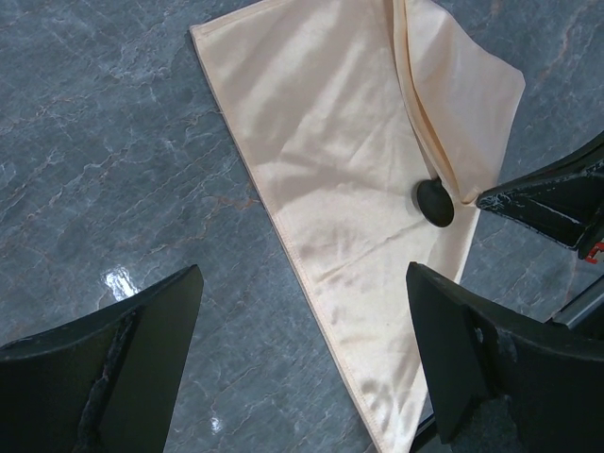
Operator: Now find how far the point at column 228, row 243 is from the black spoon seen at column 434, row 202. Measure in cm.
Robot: It comes to 21.1 cm.
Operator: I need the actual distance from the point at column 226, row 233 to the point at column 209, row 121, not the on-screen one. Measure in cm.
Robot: Roughly 9.8 cm in a straight line.
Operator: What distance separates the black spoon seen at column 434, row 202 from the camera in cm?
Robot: Around 38.0 cm.
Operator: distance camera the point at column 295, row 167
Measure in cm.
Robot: The point at column 295, row 167 sits about 34.3 cm away.
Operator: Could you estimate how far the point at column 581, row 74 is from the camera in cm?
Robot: Somewhere near 46.3 cm.
